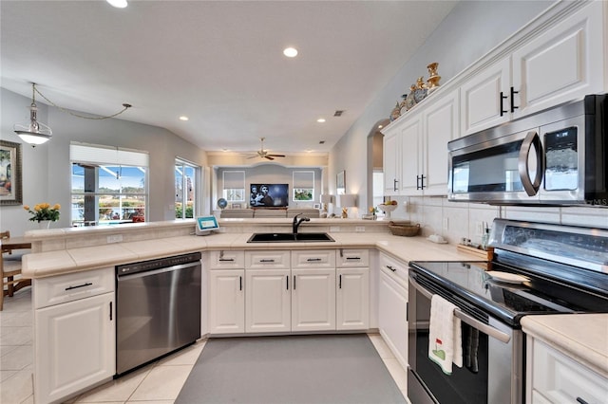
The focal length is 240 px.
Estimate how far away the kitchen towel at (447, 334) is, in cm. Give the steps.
Endpoints: (445, 299), (445, 374)
Real size ≈ 35.1 cm
Size in the image = 374 − 299 = 75 px
Distance from the camera = focal length × real size / size in the image = 240 × 35.1 / 75 = 112.3 cm
